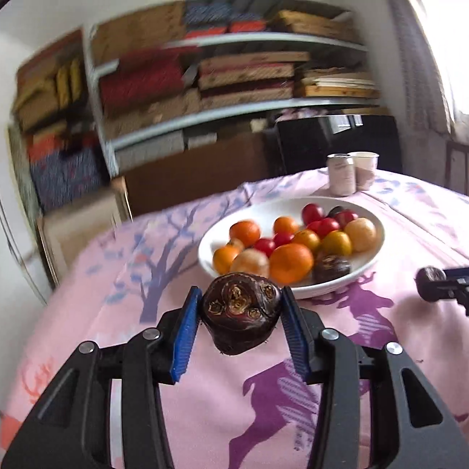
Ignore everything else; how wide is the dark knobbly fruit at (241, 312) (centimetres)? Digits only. 4.3
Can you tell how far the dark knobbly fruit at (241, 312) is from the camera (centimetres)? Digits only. 10.4
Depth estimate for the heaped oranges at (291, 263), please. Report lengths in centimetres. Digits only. 21.5
